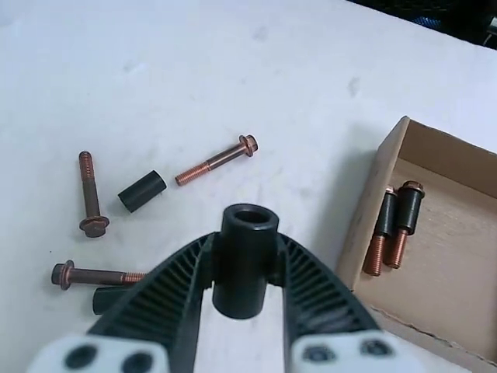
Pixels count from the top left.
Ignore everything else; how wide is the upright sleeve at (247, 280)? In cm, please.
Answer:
2.3 centimeters
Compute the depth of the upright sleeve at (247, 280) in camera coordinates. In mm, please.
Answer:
128 millimeters
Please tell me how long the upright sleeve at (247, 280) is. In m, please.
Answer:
0.044 meters
